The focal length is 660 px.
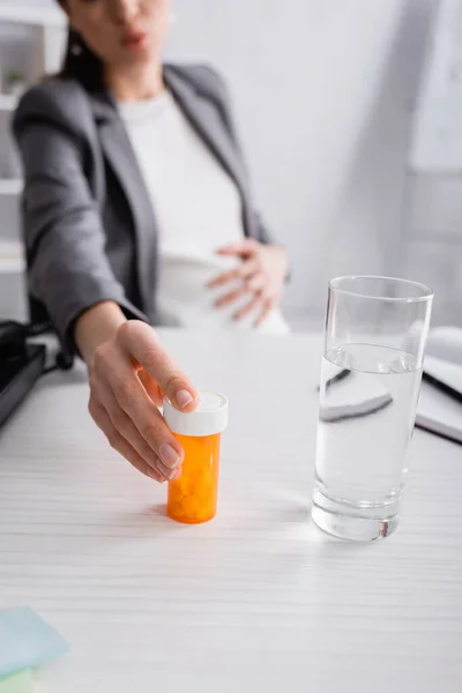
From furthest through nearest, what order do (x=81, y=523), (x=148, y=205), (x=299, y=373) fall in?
(x=148, y=205), (x=299, y=373), (x=81, y=523)

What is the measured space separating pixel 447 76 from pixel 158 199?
1.87m

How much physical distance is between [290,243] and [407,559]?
2641mm

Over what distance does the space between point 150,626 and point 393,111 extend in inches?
112

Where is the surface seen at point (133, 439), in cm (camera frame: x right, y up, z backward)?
(-8, -8, -54)

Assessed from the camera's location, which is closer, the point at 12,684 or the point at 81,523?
the point at 12,684

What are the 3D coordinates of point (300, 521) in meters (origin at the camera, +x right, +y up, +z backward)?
(0.05, -0.14, -0.52)

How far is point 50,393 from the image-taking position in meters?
0.75

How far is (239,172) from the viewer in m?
1.35

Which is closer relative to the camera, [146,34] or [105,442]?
[105,442]

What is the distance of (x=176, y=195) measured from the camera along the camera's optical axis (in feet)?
4.21

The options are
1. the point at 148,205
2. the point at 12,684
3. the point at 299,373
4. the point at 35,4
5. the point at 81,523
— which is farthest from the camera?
the point at 35,4

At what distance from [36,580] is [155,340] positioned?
0.21m

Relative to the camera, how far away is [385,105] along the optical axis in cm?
287

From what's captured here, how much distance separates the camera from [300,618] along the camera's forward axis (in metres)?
0.41

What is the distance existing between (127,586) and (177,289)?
32.2 inches

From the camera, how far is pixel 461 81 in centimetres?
263

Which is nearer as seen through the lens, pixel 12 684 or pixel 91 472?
pixel 12 684

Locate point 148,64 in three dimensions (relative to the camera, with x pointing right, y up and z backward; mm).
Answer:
(-156, 535, -1250)

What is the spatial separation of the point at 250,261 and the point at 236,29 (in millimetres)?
1866

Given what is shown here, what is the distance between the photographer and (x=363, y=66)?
2826mm

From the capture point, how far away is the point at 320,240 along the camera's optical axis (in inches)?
119

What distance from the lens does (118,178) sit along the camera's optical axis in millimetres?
1128
